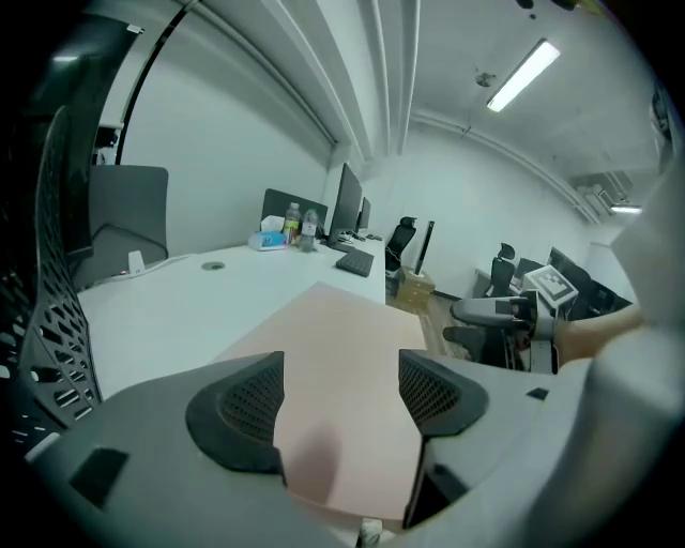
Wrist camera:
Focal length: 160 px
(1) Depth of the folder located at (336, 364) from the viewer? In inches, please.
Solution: 6.7in
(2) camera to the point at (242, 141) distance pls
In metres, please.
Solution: 0.606m
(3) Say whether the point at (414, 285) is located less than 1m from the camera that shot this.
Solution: No
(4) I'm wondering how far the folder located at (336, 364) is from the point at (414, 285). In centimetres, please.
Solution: 227.9cm
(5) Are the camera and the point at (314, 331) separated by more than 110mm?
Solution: Yes
